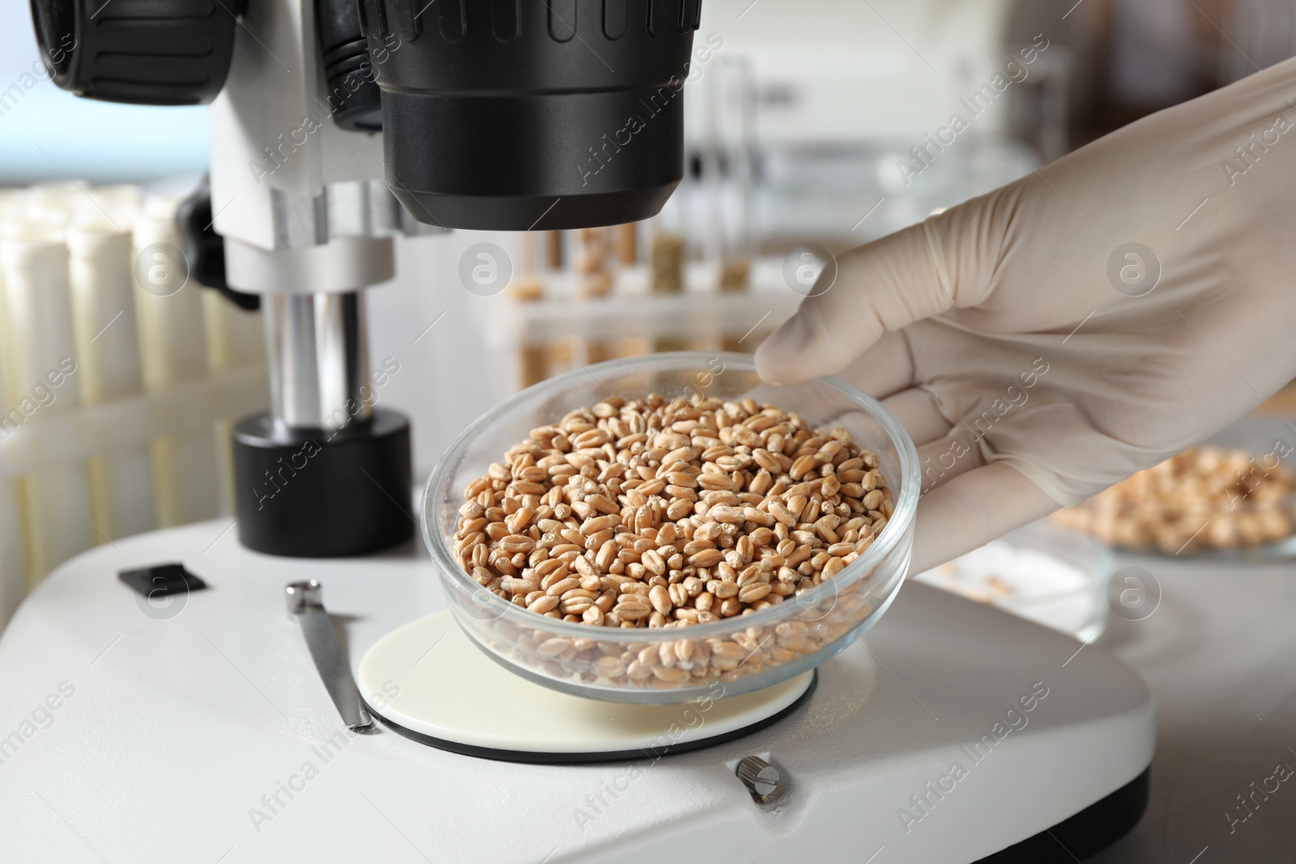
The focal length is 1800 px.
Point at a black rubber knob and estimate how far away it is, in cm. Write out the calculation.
Pixel: (207, 246)
Endpoints: (189, 193), (241, 308)
Size in the image = sqrt((241 - 189)**2 + (308 - 193)**2) = 126 px
Physical size ~ 3.4 cm
Depth = focal length * physical size / size in the image = 1800 * 3.4 / 126 = 48.6 cm
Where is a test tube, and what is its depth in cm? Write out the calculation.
Pixel: (172, 364)
Endpoints: (153, 198), (189, 520)
Size in the image = sqrt((189 - 153)**2 + (520 - 198)**2) = 324 px
Physical size ~ 9.5 cm
Depth = focal length * physical size / size in the image = 1800 * 9.5 / 324 = 52.8 cm
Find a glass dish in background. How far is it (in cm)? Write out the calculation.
Pixel: (752, 632)
Endpoints: (433, 559), (911, 520)
Size in the image = sqrt((911 - 433)**2 + (559 - 520)**2) = 480 px
Physical size ~ 9.4 cm
Depth = focal length * physical size / size in the image = 1800 * 9.4 / 480 = 35.2 cm
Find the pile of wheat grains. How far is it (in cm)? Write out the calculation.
Pixel: (671, 514)
Endpoints: (458, 530), (889, 495)
Size in the image = sqrt((889 - 458)**2 + (530 - 495)**2) = 432 px
Physical size ~ 9.1 cm
Depth = focal length * physical size / size in the image = 1800 * 9.1 / 432 = 37.9 cm
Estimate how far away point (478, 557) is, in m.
0.37
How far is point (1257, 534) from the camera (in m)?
0.52
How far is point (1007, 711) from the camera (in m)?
0.38
